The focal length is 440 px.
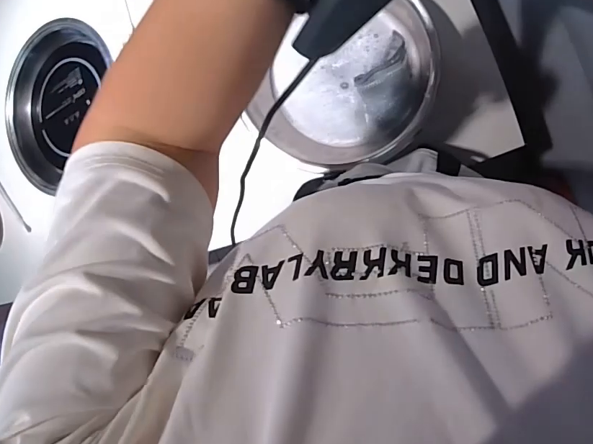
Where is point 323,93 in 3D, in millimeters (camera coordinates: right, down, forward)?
(39, -188, 630)

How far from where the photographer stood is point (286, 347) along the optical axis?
0.559 ft

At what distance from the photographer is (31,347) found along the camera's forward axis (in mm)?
162

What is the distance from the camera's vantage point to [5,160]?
0.906 meters

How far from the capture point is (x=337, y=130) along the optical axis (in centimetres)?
63.7

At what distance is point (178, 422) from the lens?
0.151 metres

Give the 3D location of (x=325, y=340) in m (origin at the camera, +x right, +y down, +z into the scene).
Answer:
(0.011, 0.048, 0.172)

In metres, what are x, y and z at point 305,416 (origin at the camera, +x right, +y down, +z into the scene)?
(0.003, 0.071, 0.150)

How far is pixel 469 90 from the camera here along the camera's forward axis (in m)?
0.593

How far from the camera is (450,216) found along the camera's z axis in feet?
0.722

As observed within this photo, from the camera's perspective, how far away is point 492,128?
0.593 meters

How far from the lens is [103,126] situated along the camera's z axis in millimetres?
230
